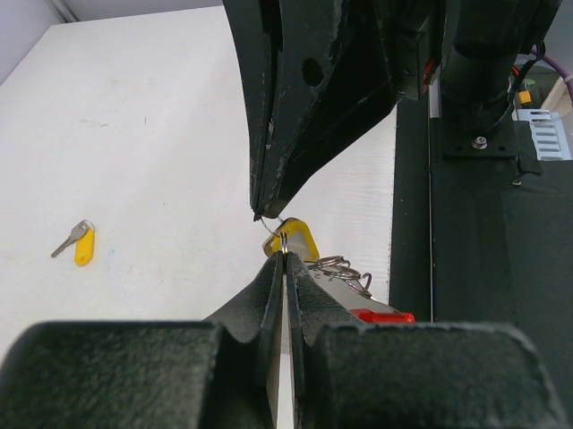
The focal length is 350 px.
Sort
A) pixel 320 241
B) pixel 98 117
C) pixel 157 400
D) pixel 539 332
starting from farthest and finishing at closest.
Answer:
pixel 98 117 > pixel 320 241 > pixel 539 332 > pixel 157 400

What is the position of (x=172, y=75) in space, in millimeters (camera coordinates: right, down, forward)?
(-181, -225, 542)

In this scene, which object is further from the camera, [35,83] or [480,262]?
[35,83]

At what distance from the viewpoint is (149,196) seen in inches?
16.72

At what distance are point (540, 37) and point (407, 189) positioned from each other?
16.9 cm

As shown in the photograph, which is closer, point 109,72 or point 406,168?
point 406,168

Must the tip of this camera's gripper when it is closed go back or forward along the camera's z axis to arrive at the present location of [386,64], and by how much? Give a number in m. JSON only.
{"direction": "back", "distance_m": 0.022}

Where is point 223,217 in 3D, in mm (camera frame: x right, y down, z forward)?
(-72, -3, 387)

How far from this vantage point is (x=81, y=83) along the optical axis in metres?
0.584

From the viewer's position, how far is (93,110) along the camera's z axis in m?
0.538

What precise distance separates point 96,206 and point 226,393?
0.462m

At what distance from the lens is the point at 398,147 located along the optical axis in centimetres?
38.9

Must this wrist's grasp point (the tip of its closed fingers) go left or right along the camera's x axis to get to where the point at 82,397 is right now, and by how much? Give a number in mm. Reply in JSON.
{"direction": "left", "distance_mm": 16}

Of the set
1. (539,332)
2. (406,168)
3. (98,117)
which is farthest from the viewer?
(98,117)

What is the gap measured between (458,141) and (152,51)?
1.668ft

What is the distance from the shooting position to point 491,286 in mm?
292

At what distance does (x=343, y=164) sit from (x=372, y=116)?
235 millimetres

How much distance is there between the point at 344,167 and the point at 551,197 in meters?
0.197

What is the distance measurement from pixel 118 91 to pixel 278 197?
1.676 feet

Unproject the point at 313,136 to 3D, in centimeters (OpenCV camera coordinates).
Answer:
(1.0, -3.5, 14.5)

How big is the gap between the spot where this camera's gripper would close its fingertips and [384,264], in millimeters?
198

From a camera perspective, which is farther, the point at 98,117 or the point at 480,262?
the point at 98,117

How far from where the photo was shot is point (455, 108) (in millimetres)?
384

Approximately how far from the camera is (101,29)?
66.4 centimetres

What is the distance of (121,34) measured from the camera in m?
0.641

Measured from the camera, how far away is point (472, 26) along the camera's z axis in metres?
0.303

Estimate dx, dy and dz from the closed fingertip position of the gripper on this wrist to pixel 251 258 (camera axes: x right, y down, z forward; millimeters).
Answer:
(-36, 22, 205)
